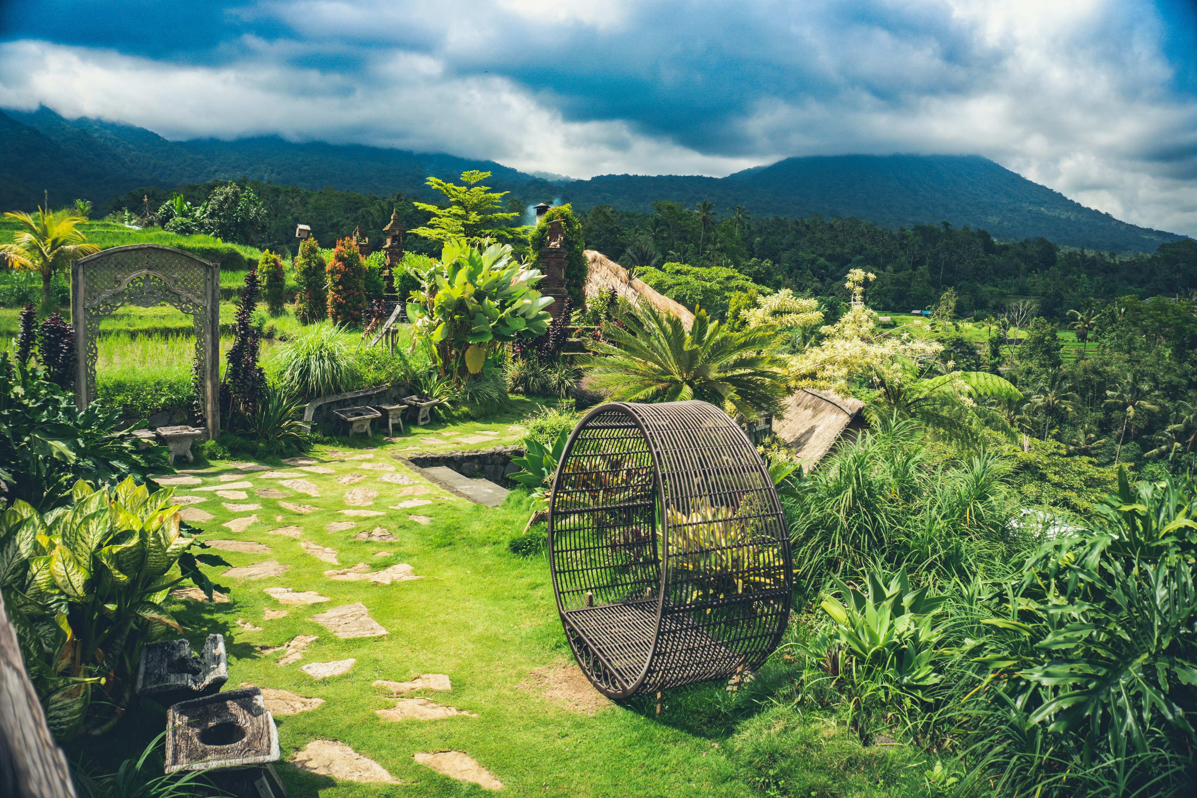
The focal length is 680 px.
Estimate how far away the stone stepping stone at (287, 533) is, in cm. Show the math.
Edges: (268, 531), (300, 537)
Physical span ≈ 26.9 cm
Apparent span = √((300 − 268)² + (537 − 531)²) = 33 px
Depth = focal length × physical span ÷ apparent span = 680 × 26.9 ÷ 33 = 554.3 cm
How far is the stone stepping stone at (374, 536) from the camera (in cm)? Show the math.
Edges: (353, 537), (397, 537)
Physical span ≈ 36.2 cm
Apparent span = 397 − 353 = 44 px
Depth = focal length × physical span ÷ apparent span = 680 × 36.2 ÷ 44 = 559.5 cm
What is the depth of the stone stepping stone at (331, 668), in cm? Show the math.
Edges: (300, 668), (354, 662)
Physical span ≈ 29.2 cm
Apparent span = √((354 − 300)² + (668 − 662)²) = 54 px
Depth = focal length × physical span ÷ apparent span = 680 × 29.2 ÷ 54 = 367.7 cm
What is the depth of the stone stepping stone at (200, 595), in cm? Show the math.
Edges: (170, 593), (230, 600)
Physical span ≈ 37.4 cm
Apparent span = √((230 − 170)² + (600 − 593)²) = 60 px
Depth = focal length × physical span ÷ apparent span = 680 × 37.4 ÷ 60 = 423.9 cm
